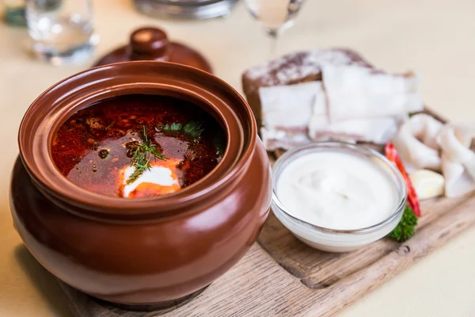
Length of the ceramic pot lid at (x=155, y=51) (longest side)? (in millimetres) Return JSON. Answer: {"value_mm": 85}
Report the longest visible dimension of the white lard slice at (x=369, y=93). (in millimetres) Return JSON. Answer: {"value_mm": 76}
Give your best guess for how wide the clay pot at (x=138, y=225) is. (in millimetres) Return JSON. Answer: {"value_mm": 144}
